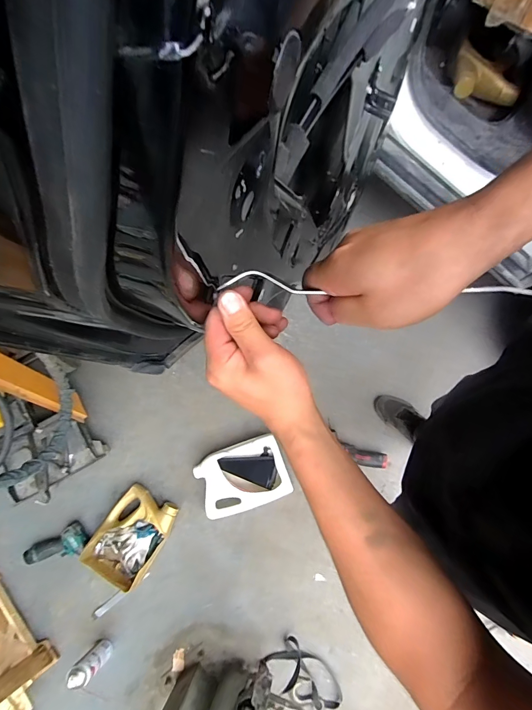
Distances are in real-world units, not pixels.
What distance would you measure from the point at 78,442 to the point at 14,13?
4.222 ft

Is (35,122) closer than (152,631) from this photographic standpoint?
Yes

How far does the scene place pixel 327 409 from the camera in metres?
1.275

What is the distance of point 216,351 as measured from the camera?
0.279 meters

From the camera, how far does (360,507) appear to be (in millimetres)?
264

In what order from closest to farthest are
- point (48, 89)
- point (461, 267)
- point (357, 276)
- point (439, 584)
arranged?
1. point (48, 89)
2. point (461, 267)
3. point (357, 276)
4. point (439, 584)

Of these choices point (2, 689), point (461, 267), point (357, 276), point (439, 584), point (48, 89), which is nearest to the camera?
point (48, 89)

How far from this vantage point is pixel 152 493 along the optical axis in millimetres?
1237

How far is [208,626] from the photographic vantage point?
1140mm

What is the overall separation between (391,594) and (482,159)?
1.164 meters

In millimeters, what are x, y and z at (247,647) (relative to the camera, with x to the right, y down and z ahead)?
(-58, 964, 1090)

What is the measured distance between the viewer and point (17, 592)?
1161mm

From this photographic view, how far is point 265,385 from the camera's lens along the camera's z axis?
0.272m

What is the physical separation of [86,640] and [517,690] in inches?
55.15

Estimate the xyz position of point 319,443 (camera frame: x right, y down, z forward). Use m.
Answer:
(0.044, 0.073, 0.283)

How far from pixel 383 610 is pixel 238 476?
3.299 ft

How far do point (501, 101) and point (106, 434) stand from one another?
162.2 cm

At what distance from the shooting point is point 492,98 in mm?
1103

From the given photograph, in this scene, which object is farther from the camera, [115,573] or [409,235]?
[115,573]

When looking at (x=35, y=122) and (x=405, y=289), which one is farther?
(x=405, y=289)

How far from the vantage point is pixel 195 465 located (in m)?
1.272

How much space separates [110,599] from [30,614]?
26.9 cm

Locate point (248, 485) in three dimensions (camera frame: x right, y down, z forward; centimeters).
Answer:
(-5.6, 44.9, 118.8)
